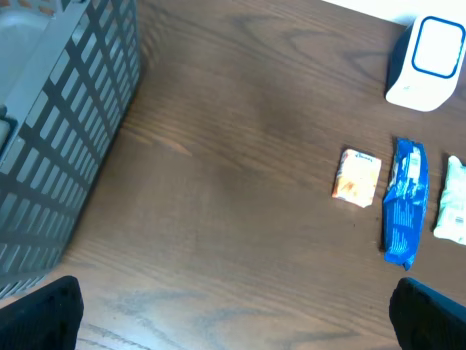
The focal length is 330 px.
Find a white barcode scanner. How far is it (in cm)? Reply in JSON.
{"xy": [426, 59], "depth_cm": 48.3}
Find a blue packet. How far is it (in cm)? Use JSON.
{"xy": [408, 188], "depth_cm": 47.3}
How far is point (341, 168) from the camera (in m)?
0.48
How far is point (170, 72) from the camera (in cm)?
51.2
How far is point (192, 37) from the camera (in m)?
0.53
